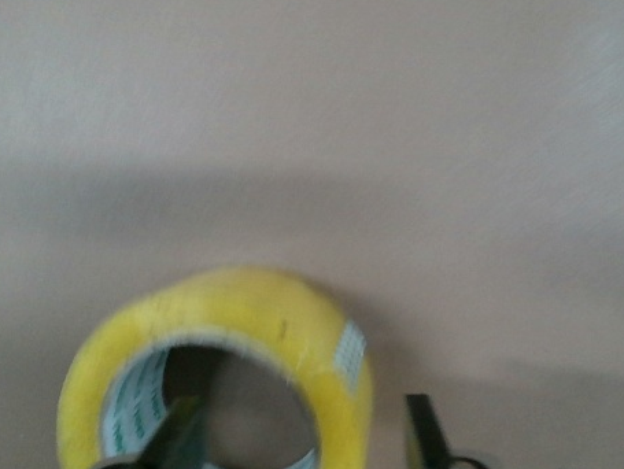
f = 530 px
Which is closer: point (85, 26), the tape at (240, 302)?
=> the tape at (240, 302)
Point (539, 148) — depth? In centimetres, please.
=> 19.7 centimetres
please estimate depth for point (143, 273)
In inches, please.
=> 9.1 inches
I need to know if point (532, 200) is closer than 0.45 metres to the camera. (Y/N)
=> Y
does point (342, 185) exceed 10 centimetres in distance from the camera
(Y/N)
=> Y
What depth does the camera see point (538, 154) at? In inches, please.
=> 7.8 inches
